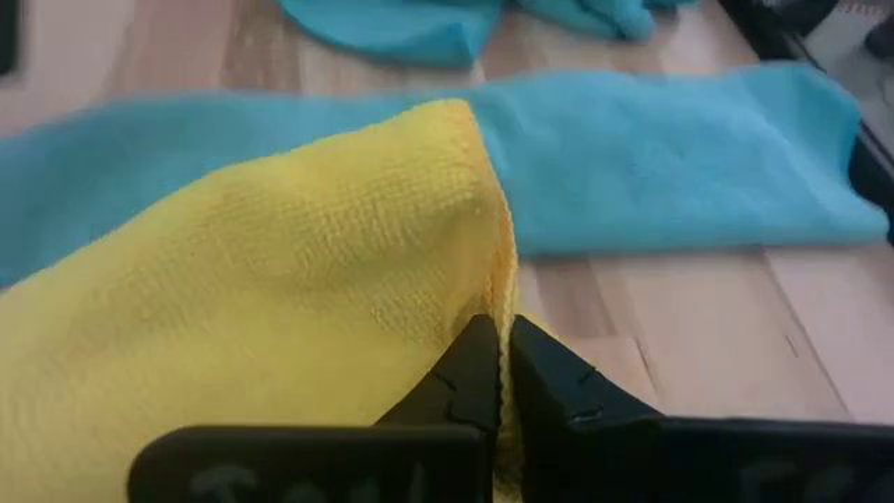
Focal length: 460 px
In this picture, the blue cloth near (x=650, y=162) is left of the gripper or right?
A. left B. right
B. right
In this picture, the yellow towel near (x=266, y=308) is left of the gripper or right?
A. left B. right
A. left
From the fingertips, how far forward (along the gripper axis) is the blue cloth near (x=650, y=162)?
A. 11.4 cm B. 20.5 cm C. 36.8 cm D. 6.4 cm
A. 11.4 cm
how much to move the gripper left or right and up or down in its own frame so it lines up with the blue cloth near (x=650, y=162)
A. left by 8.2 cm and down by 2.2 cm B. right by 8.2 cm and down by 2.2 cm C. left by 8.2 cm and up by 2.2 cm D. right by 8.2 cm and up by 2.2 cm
D. right by 8.2 cm and up by 2.2 cm
